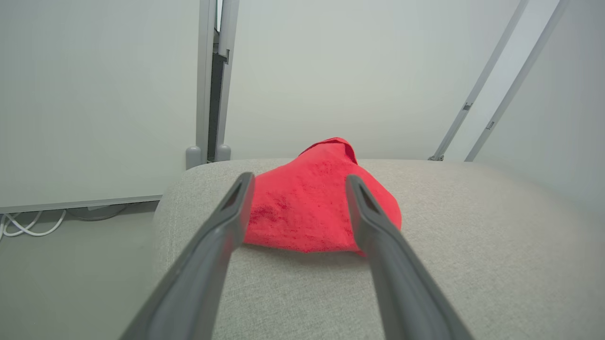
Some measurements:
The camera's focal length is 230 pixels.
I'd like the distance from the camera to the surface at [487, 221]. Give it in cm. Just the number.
37.5
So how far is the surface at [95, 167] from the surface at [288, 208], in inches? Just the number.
23.6
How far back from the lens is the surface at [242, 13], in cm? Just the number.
51.7
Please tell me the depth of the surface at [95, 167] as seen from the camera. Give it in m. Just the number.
0.555
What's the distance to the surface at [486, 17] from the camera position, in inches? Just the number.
32.4
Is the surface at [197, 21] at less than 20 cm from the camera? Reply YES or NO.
NO
